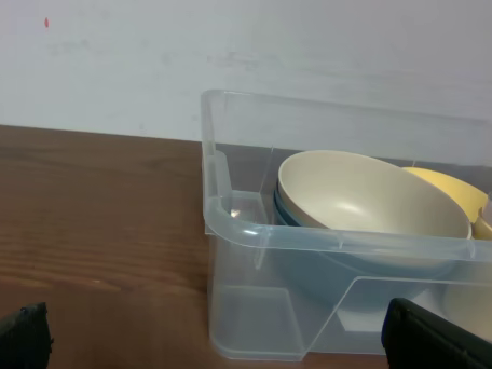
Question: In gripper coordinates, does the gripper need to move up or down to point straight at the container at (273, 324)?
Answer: Down.

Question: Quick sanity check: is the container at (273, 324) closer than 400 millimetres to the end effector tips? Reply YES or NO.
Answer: YES.

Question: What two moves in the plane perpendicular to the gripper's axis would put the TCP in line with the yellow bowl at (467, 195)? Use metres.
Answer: Right: 0.306 metres, down: 0.109 metres.

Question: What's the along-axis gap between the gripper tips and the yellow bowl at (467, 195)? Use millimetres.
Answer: 299 millimetres.

